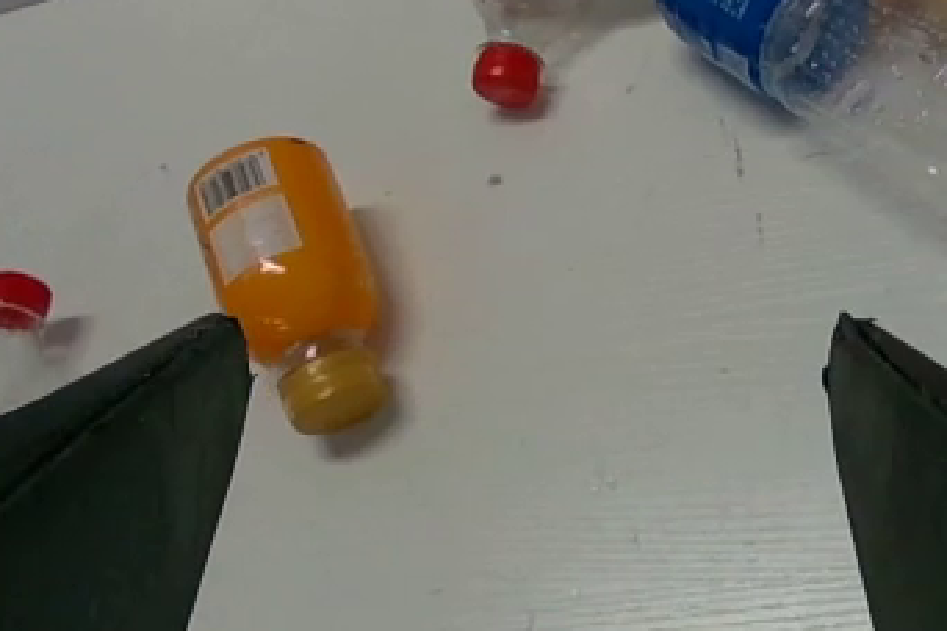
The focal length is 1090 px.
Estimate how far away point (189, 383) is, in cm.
12.7
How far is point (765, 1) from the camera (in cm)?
41.1
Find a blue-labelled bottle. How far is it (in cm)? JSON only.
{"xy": [909, 81], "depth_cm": 37.5}
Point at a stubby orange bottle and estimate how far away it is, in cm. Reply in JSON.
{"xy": [283, 250], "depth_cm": 42.9}
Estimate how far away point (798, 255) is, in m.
0.416
